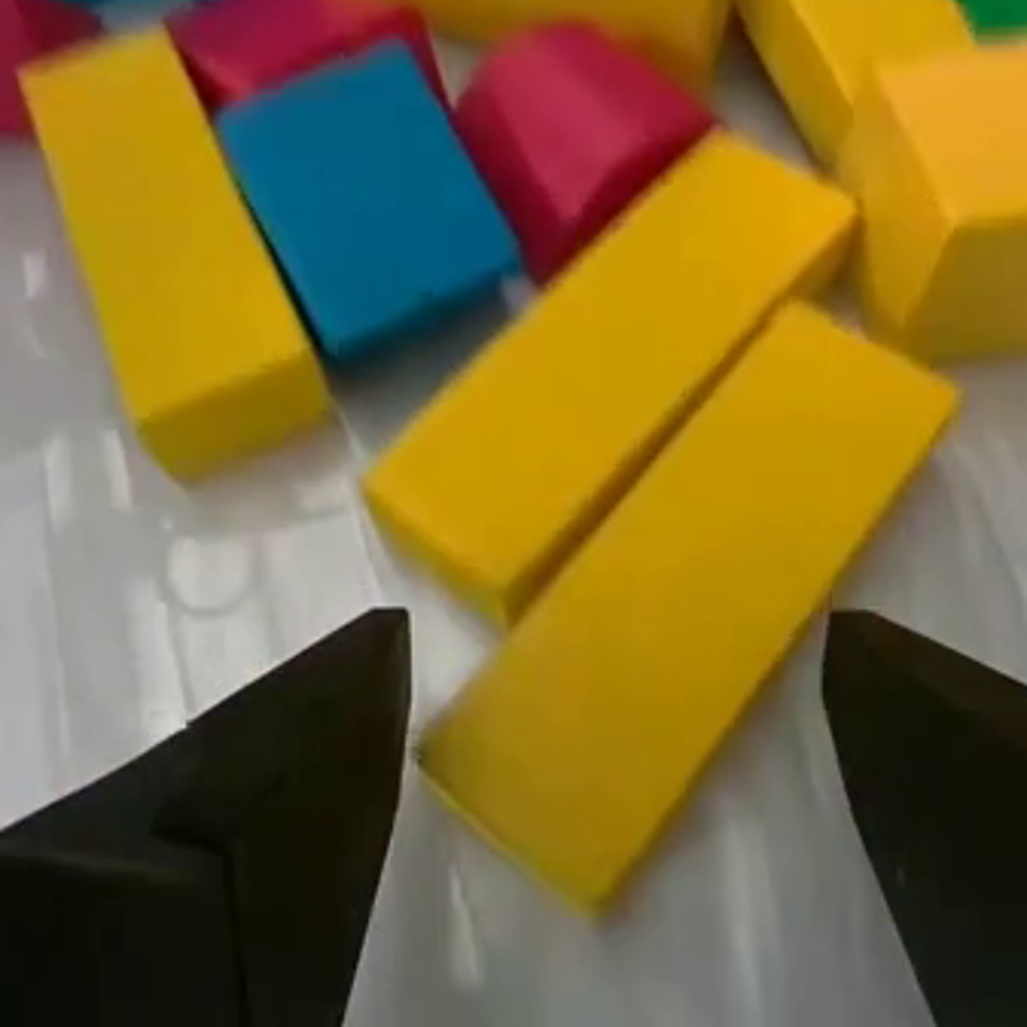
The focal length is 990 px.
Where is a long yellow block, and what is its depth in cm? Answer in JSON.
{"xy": [690, 632], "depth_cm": 11.0}
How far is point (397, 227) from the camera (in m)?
0.14
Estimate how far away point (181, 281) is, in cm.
13.3
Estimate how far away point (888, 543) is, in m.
0.13
